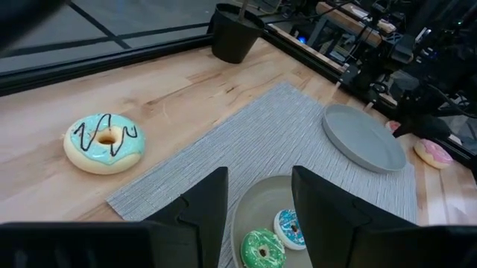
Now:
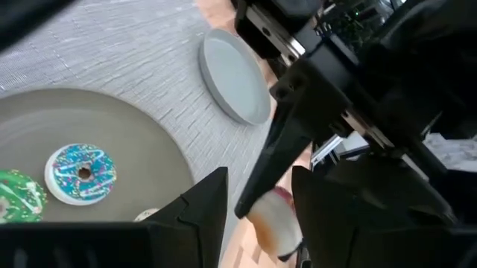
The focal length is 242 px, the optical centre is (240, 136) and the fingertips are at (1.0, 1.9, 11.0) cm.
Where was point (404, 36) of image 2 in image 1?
out of view
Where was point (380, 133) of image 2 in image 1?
out of view
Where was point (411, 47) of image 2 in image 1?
out of view
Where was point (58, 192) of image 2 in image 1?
[287, 240]
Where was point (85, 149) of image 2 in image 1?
[290, 211]
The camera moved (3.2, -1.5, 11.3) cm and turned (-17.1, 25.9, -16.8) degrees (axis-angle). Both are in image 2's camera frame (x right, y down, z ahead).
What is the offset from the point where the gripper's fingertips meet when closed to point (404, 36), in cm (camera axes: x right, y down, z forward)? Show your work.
In image 1: out of view, so can't triangulate
Depth: about 11.0 cm
Right of the camera: about 7.6 cm
Down from the camera: about -4.6 cm
From the fingertips = (right, down, depth) - fingertips = (7.6, -4.6, 11.0) - (1.0, 1.9, 11.0) = (6.6, -6.5, 0.0) cm
Between the fingers? no
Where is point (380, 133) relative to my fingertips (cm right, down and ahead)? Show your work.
In image 1: out of view, so can't triangulate
Depth: about 13.1 cm
Right of the camera = (x - centre x) * depth / focal length = (380 - 240) * 13.1 / 242 = 7.6 cm
Down from the camera = (y - centre y) * depth / focal length = (133 - 136) * 13.1 / 242 = -0.2 cm
From the fingertips = (right, down, depth) - fingertips = (7.6, -0.2, 13.1) - (1.0, 1.9, 11.0) = (6.6, -2.1, 2.1) cm
Between the fingers? no
